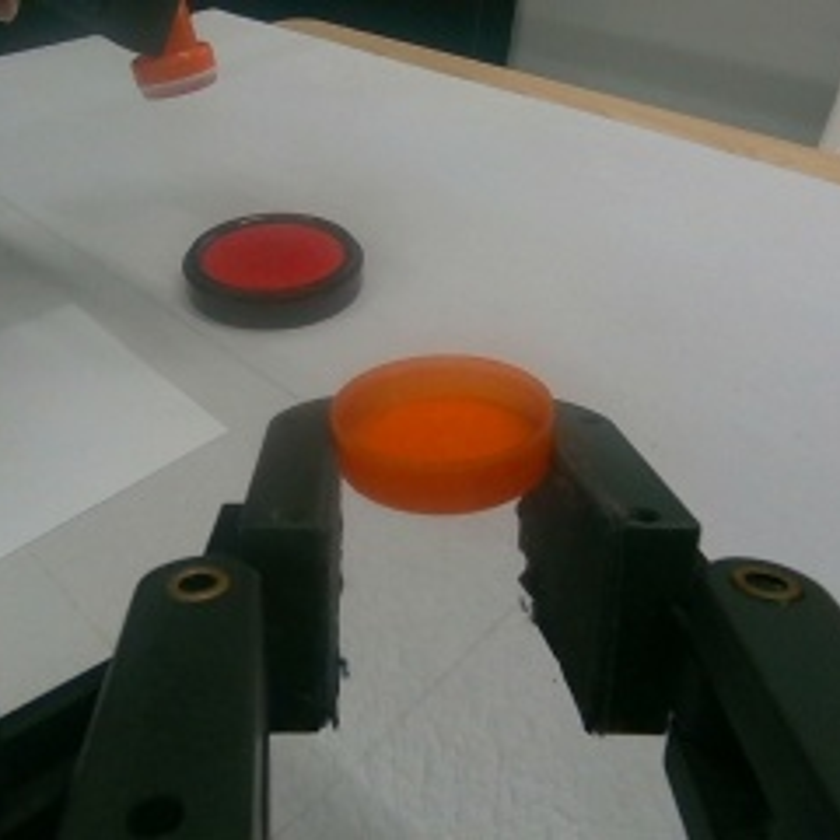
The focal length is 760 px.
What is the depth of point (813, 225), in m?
0.336
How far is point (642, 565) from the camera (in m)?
0.074
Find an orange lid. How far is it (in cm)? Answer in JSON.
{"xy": [442, 418], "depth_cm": 10.7}
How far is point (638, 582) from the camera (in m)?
0.074
